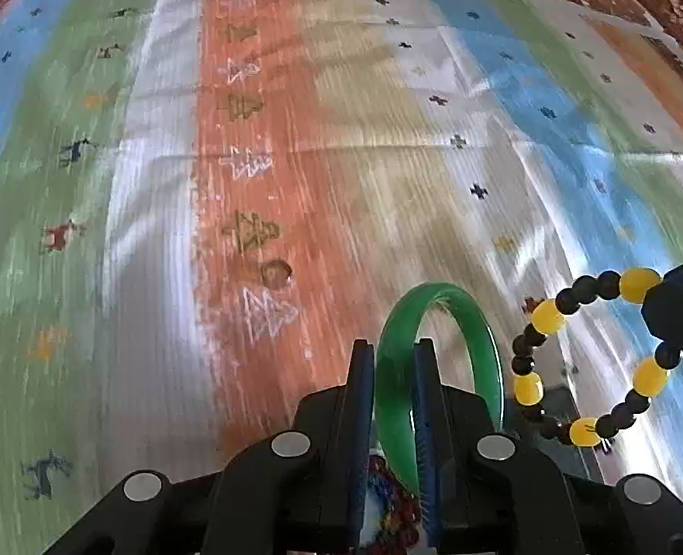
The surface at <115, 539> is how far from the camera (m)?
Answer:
0.057 metres
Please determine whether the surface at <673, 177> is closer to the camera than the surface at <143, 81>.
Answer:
no
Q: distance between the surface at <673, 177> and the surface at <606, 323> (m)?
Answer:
0.279 metres
